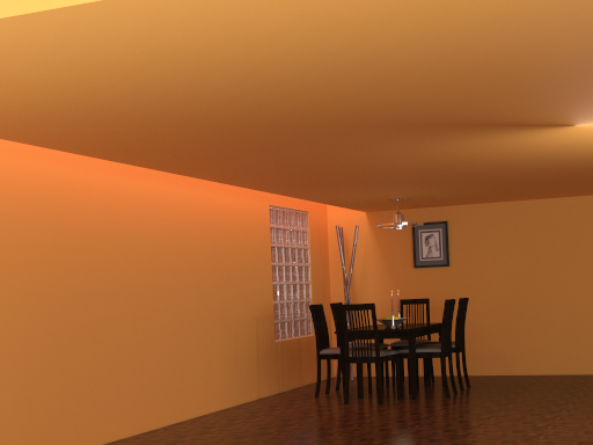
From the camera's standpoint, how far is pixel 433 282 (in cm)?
1052

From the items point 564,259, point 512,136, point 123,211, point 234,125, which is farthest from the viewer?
point 564,259

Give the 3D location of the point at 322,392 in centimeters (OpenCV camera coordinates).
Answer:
(24, 153, 923)

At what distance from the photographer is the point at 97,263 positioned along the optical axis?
255 inches

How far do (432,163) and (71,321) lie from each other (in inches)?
101

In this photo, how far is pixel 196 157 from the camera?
5921 millimetres

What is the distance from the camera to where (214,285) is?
8147 mm

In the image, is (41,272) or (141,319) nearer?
(41,272)

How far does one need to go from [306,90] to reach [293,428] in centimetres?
329

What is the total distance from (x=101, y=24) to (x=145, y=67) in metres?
0.58

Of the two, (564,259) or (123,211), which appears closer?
(123,211)

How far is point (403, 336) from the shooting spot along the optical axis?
837 centimetres

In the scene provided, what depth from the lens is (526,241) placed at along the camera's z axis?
1023 centimetres

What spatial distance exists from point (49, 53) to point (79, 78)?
0.38 meters

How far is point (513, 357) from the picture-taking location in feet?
33.5

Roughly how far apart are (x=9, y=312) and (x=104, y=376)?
3.53ft

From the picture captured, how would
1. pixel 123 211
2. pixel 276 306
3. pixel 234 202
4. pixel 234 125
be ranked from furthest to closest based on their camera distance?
pixel 276 306 → pixel 234 202 → pixel 123 211 → pixel 234 125

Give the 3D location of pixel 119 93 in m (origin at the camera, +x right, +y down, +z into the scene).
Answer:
(-0.69, -0.50, 4.00)

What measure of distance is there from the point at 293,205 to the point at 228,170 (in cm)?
336

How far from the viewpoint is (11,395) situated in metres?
5.52

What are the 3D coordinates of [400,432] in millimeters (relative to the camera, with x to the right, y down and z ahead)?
(652, 1324, 6442)

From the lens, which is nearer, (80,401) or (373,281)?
(80,401)

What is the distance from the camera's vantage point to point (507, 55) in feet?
12.2
